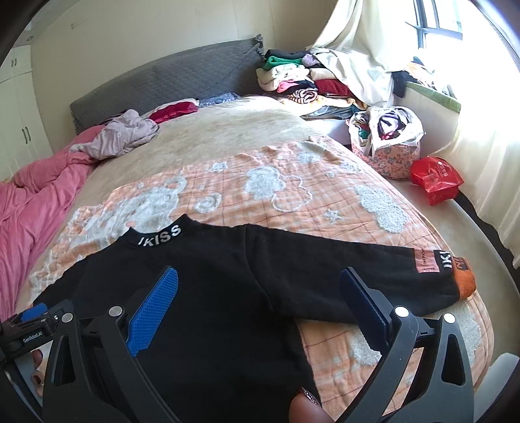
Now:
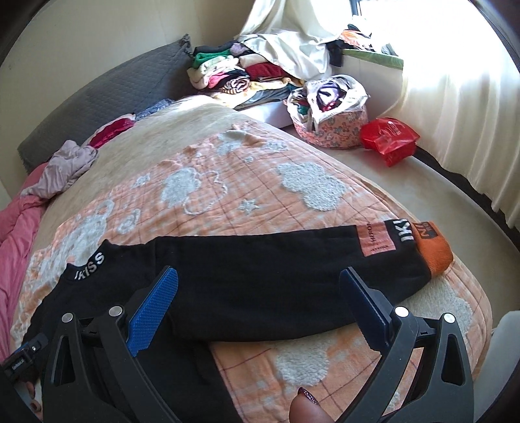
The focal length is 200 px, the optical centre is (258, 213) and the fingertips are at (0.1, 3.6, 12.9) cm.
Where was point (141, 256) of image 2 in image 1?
[228, 237]
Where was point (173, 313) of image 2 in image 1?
[268, 293]
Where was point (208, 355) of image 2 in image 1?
[296, 332]
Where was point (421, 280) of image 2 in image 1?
[452, 298]
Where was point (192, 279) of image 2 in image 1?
[284, 267]
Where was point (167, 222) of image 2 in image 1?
[254, 212]
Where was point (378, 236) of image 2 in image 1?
[428, 260]
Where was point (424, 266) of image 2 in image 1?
[456, 288]
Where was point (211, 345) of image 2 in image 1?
[300, 323]
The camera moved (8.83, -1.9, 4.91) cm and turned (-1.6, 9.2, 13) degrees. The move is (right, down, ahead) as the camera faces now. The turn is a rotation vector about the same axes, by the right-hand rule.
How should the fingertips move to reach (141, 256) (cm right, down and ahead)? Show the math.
Same point in image 1: (228, 237)
Lens distortion: too large to triangulate
Estimated depth ≈ 25.2 cm
Right of the camera ≈ -17.1 cm
Down from the camera ≈ 6.3 cm
Offset = (right, down, depth) - fingertips = (-17.1, 6.3, 25.2) - (0.1, 3.6, 12.9) = (-17.2, 2.7, 12.3) cm
Between the fingers? no
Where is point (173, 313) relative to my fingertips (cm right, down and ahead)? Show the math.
Same point in image 1: (268, 293)
Lens distortion: too large to triangulate
Estimated depth ≈ 18.3 cm
Right of the camera ≈ -9.2 cm
Down from the camera ≈ 10.9 cm
Offset = (right, down, depth) - fingertips = (-9.2, 10.9, 18.3) - (0.1, 3.6, 12.9) = (-9.3, 7.3, 5.4) cm
Between the fingers? no
